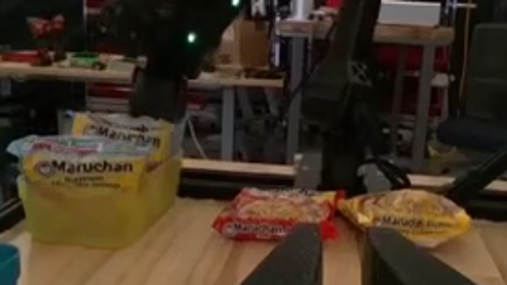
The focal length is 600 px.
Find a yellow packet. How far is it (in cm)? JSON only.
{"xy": [413, 211], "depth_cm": 64.8}
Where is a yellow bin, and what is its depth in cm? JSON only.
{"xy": [100, 217], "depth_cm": 60.6}
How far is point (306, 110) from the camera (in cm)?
75.3
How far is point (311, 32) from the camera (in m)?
2.610
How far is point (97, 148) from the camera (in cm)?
59.9
